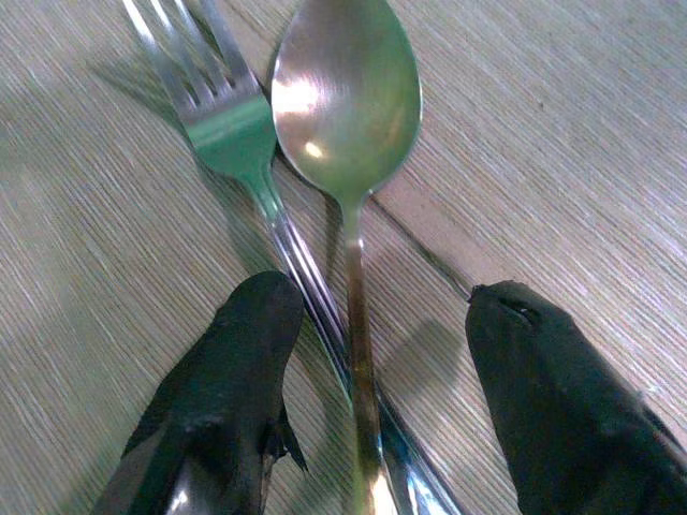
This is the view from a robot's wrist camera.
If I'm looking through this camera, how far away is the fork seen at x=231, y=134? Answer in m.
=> 0.116
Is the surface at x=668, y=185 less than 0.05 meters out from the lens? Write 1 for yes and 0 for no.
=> 0
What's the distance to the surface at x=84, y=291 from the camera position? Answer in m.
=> 0.125
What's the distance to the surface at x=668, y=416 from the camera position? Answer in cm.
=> 10.7
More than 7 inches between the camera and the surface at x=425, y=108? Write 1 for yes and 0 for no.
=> 0
